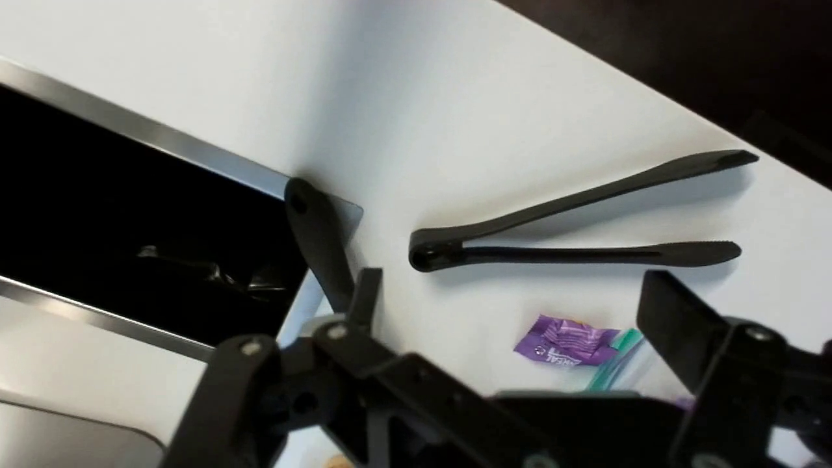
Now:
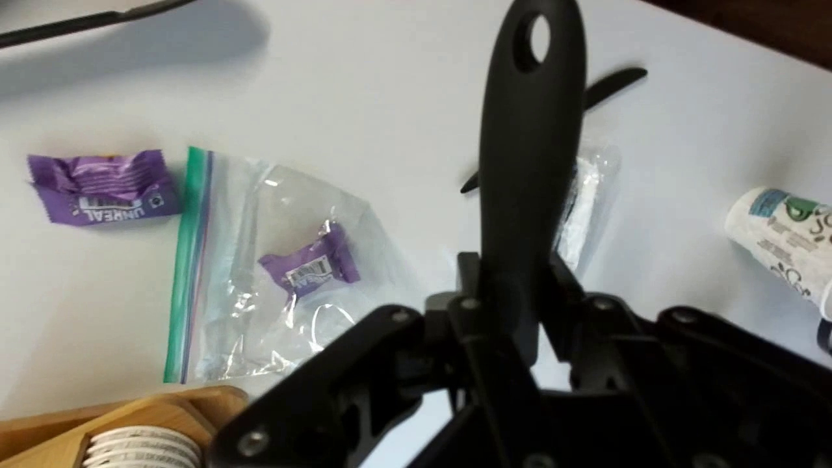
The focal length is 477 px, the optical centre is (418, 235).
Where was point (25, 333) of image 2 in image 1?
hidden
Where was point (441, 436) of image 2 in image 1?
on the gripper
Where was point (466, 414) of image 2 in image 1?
on the gripper
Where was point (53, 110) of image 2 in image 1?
[565, 288]
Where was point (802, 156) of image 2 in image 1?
out of view
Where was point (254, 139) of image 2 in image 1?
hidden
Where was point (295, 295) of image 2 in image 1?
hidden
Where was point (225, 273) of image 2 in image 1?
hidden
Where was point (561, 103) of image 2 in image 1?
moved
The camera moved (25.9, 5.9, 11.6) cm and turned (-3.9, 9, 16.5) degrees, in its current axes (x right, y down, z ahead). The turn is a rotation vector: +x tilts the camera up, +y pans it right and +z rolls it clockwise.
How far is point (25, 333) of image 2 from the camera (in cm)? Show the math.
In image 1: hidden, so can't triangulate
Depth ≈ 32.5 cm
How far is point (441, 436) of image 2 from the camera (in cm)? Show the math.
In image 1: it moves with the camera, so can't triangulate
Depth ≈ 8.7 cm
